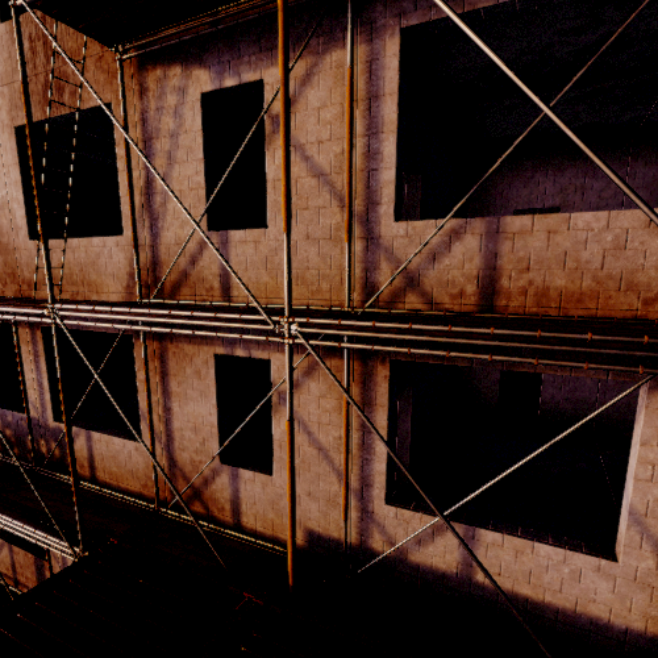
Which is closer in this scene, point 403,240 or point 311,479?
point 403,240

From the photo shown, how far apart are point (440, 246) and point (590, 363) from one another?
2.56m

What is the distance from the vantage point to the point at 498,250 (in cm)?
503

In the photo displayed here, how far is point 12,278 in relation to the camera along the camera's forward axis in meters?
9.57

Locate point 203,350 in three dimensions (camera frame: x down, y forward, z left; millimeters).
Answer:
(404, 7289, 2166)

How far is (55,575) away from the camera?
500 cm

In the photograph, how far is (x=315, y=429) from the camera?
6.44 m

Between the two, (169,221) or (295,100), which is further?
(169,221)

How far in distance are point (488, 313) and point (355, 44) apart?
12.3ft

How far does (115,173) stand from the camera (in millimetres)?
14849

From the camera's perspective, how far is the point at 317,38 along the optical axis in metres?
5.77

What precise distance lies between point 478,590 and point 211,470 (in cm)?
478

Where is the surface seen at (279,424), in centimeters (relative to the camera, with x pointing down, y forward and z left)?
(157, 674, 80)

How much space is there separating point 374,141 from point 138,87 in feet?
14.2

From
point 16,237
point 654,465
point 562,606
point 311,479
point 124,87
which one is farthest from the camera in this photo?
point 16,237

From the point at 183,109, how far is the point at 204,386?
175 inches

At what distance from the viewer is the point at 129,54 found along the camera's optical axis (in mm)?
6917

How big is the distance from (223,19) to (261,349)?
4.61m

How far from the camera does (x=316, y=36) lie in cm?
577

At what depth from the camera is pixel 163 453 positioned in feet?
26.5

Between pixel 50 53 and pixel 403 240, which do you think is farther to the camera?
pixel 50 53

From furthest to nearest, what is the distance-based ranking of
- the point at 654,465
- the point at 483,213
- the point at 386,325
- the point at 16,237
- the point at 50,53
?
the point at 483,213, the point at 16,237, the point at 50,53, the point at 654,465, the point at 386,325

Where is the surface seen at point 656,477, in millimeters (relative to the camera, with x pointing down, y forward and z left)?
(1653, 4505, -3626)
